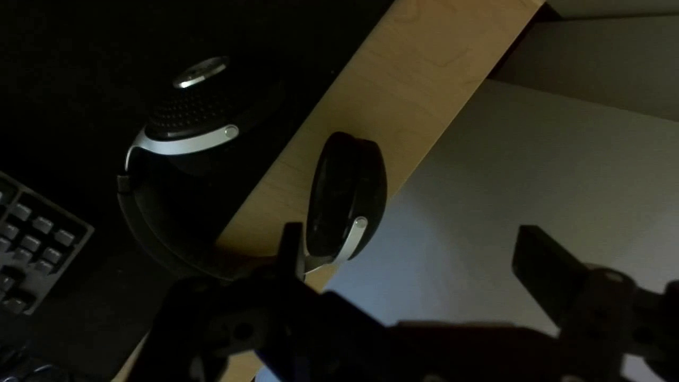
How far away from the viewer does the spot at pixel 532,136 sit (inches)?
31.1

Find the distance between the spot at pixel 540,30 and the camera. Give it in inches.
42.7

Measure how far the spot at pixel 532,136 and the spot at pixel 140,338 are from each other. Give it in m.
0.762

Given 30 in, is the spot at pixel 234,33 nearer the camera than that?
yes

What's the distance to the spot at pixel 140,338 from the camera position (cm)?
42.7

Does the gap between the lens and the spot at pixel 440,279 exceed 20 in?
yes

